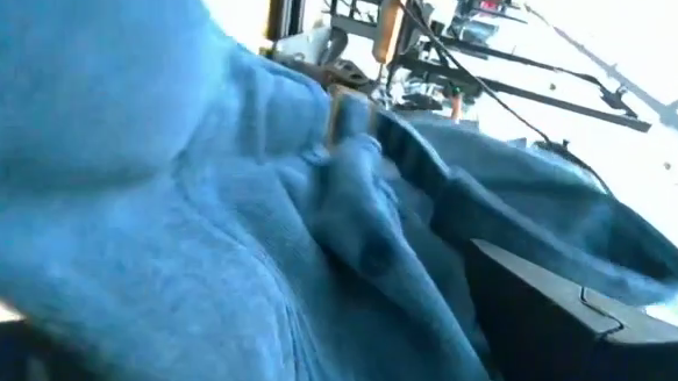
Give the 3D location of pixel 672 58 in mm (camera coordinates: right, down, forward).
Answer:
(2312, -915, 2507)

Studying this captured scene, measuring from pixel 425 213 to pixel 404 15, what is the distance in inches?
60.30

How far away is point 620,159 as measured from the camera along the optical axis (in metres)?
2.90

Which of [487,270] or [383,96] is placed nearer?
[487,270]

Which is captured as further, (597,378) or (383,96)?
(383,96)

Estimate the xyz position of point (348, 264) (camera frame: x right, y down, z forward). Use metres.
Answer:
(0.002, 0.018, 0.092)

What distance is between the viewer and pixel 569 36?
326.4 cm

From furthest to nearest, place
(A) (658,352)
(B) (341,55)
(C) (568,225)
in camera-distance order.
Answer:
(B) (341,55) > (C) (568,225) > (A) (658,352)

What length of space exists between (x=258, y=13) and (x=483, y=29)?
336.0cm

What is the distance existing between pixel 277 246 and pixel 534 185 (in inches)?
3.44

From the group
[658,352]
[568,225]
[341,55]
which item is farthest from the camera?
[341,55]

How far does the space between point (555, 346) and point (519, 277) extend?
16 mm

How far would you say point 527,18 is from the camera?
3365 millimetres

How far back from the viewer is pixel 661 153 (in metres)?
2.64

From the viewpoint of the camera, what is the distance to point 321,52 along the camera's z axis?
2.131ft

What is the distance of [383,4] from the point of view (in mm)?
1402

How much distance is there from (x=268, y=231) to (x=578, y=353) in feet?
0.22

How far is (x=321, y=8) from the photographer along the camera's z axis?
66.0 centimetres

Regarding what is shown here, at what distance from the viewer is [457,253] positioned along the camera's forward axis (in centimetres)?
10.6

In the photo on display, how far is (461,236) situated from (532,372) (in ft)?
0.15

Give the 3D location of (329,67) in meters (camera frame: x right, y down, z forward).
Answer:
(-0.013, -0.175, 0.538)

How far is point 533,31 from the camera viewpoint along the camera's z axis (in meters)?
3.31

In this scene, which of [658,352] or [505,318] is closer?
[658,352]
